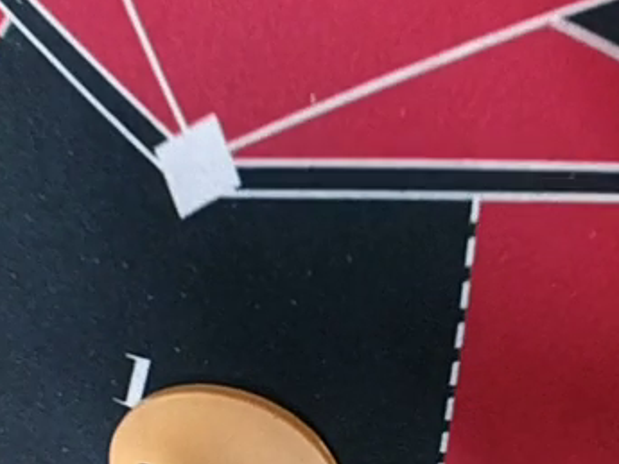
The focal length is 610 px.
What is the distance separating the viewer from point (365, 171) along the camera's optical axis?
0.09m

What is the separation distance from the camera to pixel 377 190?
9.5 centimetres

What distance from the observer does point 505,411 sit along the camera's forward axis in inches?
4.06

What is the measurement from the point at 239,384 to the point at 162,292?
2.2 cm

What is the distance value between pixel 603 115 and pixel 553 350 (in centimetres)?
4.1

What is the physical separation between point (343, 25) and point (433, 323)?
0.05 m

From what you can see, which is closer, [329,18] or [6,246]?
[329,18]

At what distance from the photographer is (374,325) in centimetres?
10.2

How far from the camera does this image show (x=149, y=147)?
9.8cm

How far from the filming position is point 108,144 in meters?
0.10

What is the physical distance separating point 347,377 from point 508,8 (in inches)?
2.64

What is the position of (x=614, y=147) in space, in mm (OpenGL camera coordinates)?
(48, 13, -87)

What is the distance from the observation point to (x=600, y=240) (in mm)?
92

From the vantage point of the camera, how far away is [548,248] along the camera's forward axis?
0.09 metres

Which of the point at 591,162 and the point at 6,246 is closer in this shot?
the point at 591,162

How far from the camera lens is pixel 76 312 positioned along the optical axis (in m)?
0.11

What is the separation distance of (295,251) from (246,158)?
17 millimetres

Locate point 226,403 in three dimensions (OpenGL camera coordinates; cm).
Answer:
(-1.5, -3.1, -10.8)

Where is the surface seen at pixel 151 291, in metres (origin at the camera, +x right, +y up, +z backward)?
(-0.028, -0.010, -0.106)

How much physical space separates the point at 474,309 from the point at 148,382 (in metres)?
0.06
